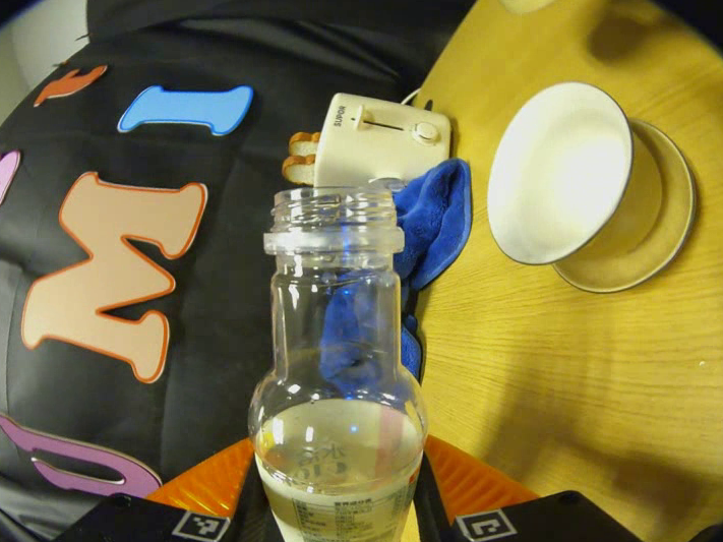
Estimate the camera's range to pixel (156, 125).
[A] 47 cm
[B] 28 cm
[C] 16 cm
[A]

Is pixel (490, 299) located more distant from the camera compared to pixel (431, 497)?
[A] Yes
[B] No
[A]

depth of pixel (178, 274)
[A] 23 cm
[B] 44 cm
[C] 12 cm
[B]

